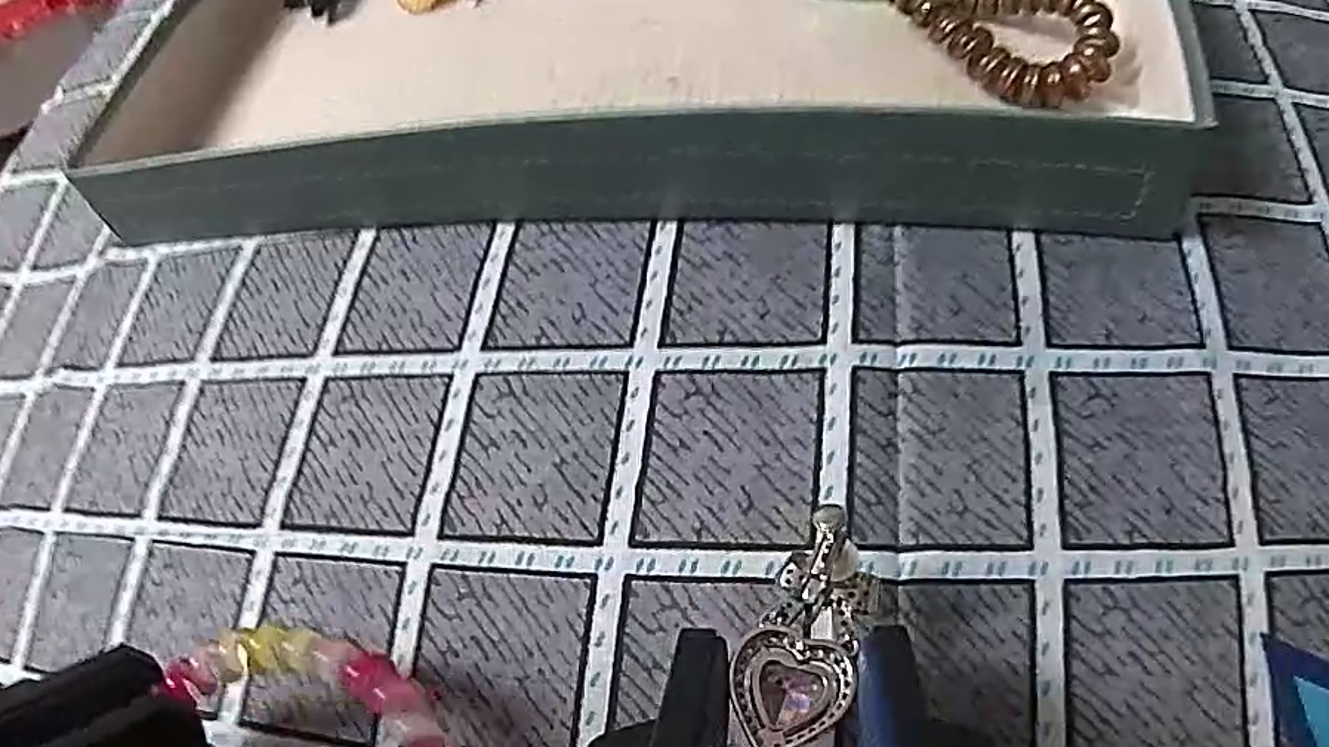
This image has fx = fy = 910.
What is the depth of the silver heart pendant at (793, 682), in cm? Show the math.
Actual span ~ 1.8 cm
Edges: (764, 624), (819, 734)
Span in pixels = sqrt((819 - 764)**2 + (734 - 624)**2) = 123 px
Depth = focal length * actual span / span in pixels = 910 * 1.8 / 123 = 13.3 cm
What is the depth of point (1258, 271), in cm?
18.1
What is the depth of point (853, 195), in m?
0.18
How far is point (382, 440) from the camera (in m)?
0.18
